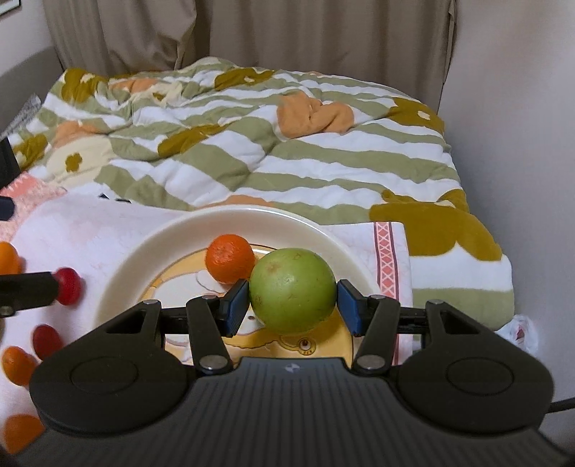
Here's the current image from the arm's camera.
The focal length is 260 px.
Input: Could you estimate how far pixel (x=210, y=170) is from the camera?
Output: About 52.7 cm
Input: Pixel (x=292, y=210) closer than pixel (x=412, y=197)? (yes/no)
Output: Yes
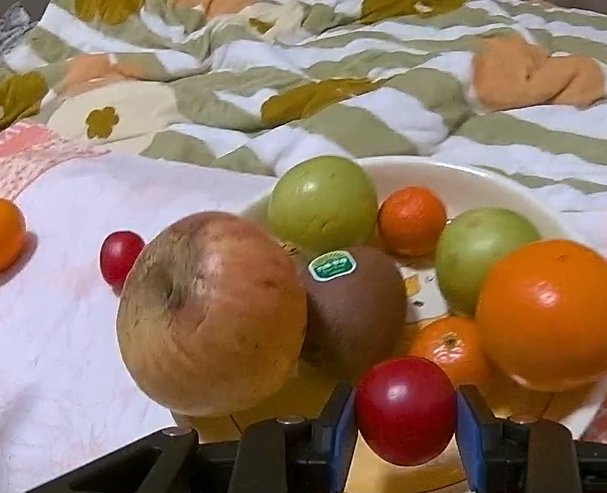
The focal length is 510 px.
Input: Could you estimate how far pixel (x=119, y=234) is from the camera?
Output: About 30.7 cm
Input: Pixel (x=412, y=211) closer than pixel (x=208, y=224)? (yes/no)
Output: No
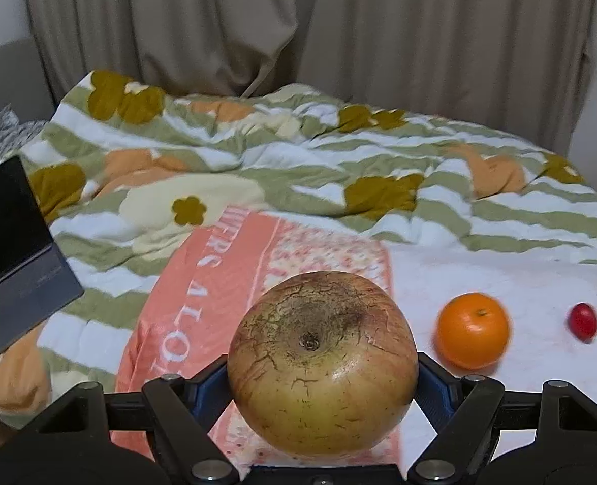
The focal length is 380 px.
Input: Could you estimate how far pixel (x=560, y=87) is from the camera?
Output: About 113.5 cm
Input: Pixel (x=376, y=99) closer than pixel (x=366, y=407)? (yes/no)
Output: No
